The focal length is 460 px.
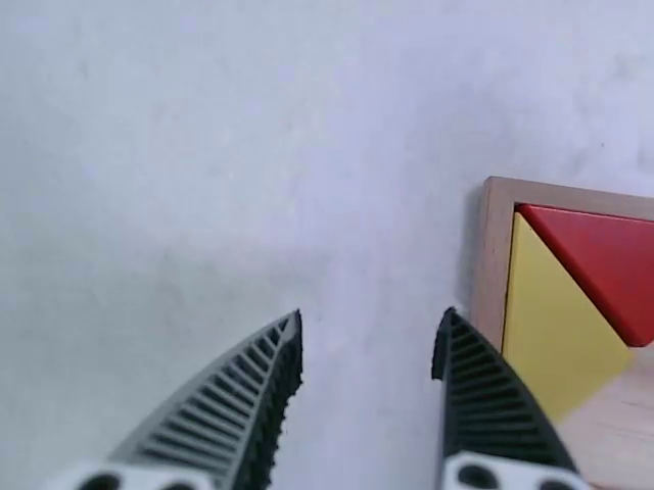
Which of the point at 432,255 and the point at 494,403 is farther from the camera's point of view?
the point at 432,255

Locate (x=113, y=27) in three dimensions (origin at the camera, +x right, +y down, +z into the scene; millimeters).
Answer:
(-75, -79, 174)

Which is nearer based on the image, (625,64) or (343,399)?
(343,399)

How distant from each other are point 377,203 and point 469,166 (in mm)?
38

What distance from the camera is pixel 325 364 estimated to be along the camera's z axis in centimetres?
16.2

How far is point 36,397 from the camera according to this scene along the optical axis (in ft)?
0.52

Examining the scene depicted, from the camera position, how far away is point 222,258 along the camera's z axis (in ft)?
0.54

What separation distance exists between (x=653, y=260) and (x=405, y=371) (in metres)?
0.10

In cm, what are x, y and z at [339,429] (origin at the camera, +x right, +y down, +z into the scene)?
(0.8, 6.5, 16.0)

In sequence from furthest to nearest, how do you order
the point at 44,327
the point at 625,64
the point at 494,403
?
1. the point at 625,64
2. the point at 44,327
3. the point at 494,403

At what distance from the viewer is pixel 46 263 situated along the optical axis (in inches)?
6.40

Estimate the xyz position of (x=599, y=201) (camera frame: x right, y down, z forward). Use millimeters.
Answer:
(102, -14, 168)

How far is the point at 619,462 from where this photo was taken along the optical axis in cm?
15.9

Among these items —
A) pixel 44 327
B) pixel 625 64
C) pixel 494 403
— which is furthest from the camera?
pixel 625 64

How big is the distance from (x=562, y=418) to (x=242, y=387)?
0.12m

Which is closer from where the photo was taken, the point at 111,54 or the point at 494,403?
the point at 494,403

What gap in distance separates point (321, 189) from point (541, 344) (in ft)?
0.30

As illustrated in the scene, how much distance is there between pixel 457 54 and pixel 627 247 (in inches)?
3.70

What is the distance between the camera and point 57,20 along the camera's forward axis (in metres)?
0.17

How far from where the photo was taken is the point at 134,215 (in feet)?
0.54

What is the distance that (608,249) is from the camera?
16.4cm

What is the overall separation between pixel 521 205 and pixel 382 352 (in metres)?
0.07

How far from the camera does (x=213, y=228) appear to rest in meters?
0.17
